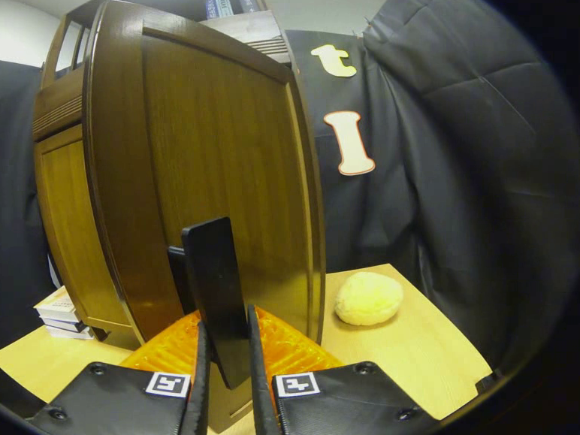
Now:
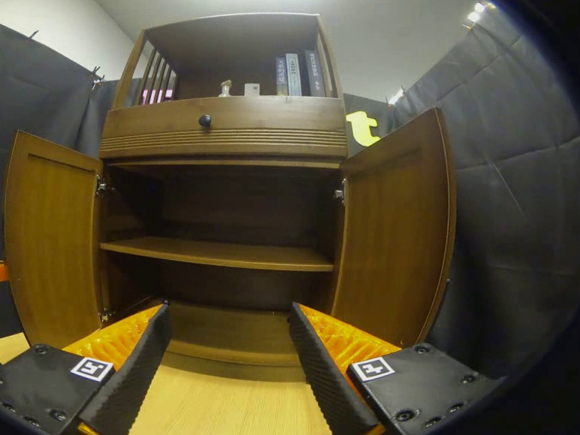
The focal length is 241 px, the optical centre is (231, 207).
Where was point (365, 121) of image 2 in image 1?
[334, 53]
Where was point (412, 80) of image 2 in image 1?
[374, 10]
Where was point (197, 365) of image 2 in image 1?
hidden
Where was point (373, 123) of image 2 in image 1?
[343, 54]
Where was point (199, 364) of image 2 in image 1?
hidden
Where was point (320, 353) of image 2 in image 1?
on the gripper
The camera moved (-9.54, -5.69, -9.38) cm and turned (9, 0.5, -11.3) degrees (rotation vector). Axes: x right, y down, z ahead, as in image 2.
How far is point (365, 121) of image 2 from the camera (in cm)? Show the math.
In image 1: (334, 53)
Lens distortion: too large to triangulate
Estimated depth ≈ 120.5 cm
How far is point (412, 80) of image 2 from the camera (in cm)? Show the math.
In image 1: (374, 10)
Lens distortion: too large to triangulate
Estimated depth ≈ 108.4 cm
